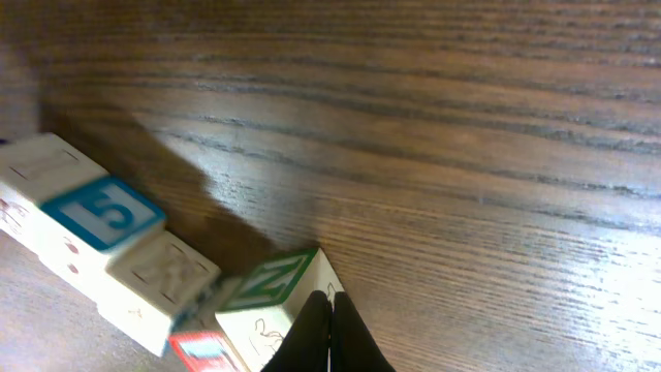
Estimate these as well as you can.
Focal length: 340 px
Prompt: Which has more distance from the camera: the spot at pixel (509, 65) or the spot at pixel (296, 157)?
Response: the spot at pixel (296, 157)

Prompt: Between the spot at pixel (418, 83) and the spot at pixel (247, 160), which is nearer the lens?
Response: the spot at pixel (418, 83)

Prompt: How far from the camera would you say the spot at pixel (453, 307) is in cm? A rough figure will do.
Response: approx. 11 centimetres

